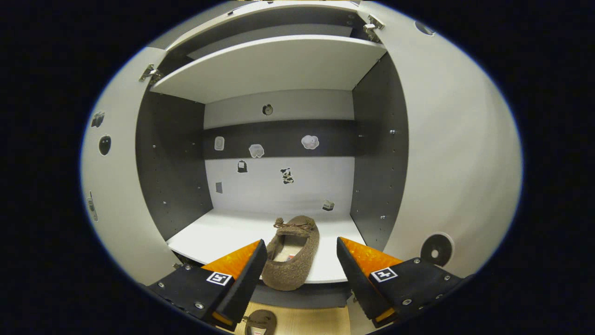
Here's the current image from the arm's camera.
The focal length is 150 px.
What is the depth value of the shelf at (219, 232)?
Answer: It's roughly 34.6cm from the lens.
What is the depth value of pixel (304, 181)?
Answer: It's roughly 45.1cm from the lens.
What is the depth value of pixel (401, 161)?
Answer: It's roughly 16.4cm from the lens.
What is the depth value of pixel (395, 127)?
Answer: It's roughly 17.3cm from the lens.
